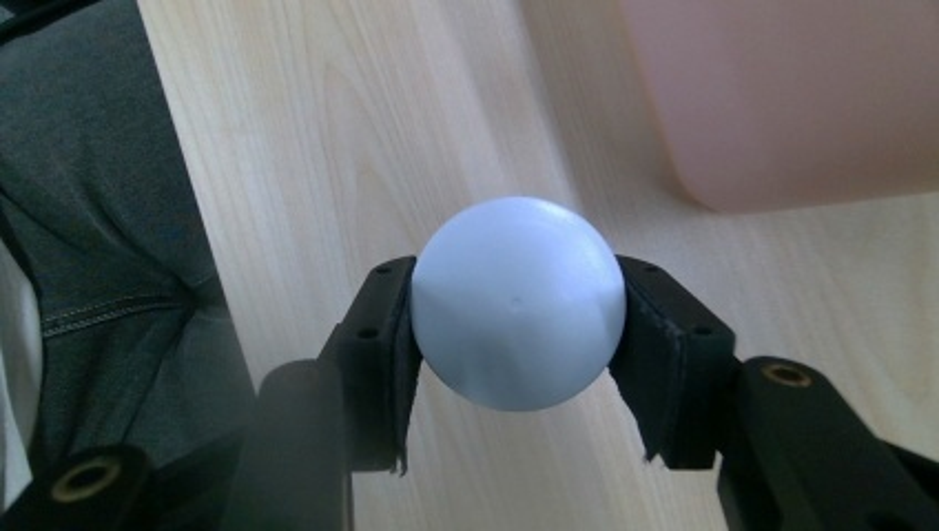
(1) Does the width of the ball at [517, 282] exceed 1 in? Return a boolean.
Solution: True
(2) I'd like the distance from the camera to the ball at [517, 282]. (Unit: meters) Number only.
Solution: 0.080
